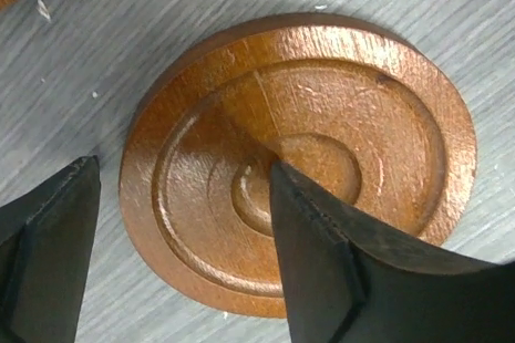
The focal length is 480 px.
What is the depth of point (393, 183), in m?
0.149
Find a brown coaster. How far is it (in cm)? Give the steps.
Pixel: (302, 86)
Edges: (127, 231), (450, 82)
Size in pixels = √((450 − 127)² + (231 − 82)²) = 356 px
Physical size ≈ 10.7 cm
Distance from the camera = focal length × physical size ÷ size in pixels = 480 × 10.7 ÷ 356 = 14.4 cm
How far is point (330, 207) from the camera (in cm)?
10.0
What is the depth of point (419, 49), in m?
0.136
